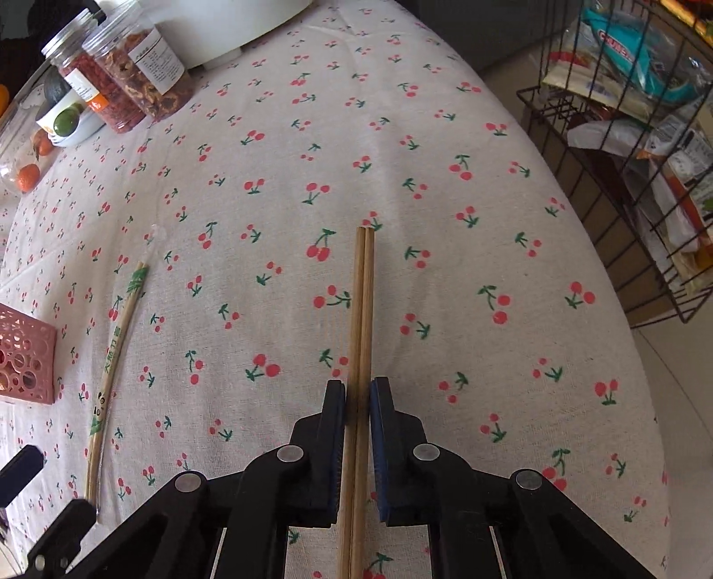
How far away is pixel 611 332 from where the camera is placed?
0.381ft

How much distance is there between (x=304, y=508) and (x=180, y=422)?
4.52 inches

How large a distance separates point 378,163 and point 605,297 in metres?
0.140

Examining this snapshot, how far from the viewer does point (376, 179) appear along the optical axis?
0.167 meters

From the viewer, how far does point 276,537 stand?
0.170ft

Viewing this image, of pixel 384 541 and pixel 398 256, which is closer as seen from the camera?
pixel 384 541

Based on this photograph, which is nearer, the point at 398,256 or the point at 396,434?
the point at 396,434

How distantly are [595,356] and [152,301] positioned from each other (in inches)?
9.50

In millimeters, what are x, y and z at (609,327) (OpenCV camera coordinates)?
(118, 14, 117)

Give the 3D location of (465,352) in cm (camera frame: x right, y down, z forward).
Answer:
(4.6, 2.3, 13.0)

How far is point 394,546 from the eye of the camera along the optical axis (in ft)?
0.351

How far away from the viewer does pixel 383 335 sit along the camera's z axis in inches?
5.54

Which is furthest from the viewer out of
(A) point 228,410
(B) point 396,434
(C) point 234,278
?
(C) point 234,278

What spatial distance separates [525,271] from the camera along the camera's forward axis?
135 millimetres

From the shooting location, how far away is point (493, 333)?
0.130m

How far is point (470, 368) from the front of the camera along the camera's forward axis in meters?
0.128

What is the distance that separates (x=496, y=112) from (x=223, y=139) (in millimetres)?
191

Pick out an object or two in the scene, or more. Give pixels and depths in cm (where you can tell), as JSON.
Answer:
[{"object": "holder", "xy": [25, 356]}, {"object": "bare chopsticks", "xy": [363, 312], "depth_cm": 13.4}]
